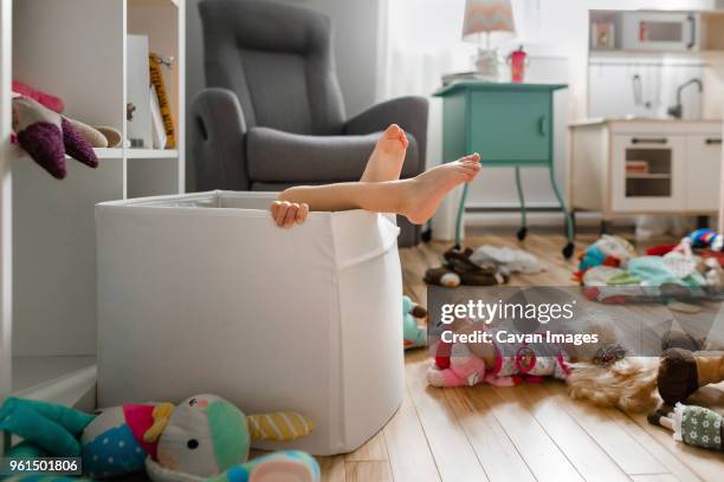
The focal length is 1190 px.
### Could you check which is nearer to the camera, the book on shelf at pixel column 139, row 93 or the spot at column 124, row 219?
spot at column 124, row 219

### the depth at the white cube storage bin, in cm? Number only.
197

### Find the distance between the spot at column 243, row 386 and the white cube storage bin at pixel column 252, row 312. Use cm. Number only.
13

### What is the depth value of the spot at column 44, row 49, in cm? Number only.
224

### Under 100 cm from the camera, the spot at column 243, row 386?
No

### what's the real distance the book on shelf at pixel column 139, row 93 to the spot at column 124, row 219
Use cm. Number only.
64

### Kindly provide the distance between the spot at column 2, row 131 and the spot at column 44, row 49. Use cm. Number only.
50

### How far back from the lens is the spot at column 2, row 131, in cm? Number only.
178

